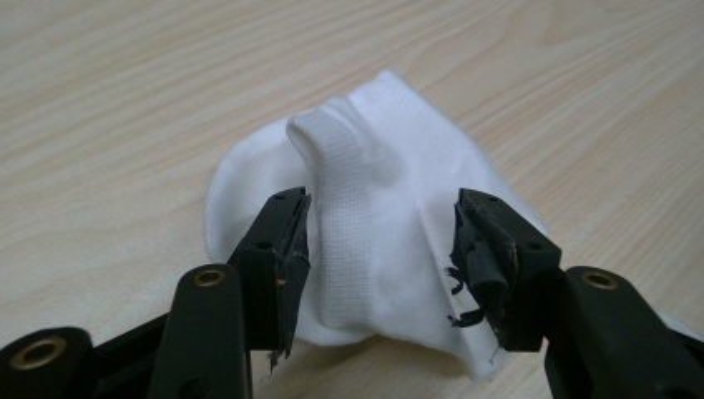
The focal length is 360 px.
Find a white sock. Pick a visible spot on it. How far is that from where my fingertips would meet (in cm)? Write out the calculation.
Where the fingertips would meet: at (382, 223), depth ≈ 11.4 cm
White sock: at (384, 162), depth ≈ 9.9 cm
Ahead = object depth − fingertip depth = 9.9 − 11.4 = -1.5 cm
Right of the fingertips ≈ -0.1 cm
Down from the fingertips ≈ -1.8 cm
Straight-line distance = √(ahead² + right² + down²) = √((-1.5)² + (-0.1)² + (-1.8)²) = 2.3 cm
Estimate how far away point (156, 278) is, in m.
0.110
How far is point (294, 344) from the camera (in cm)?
10.6
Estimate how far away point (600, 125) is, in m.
0.161
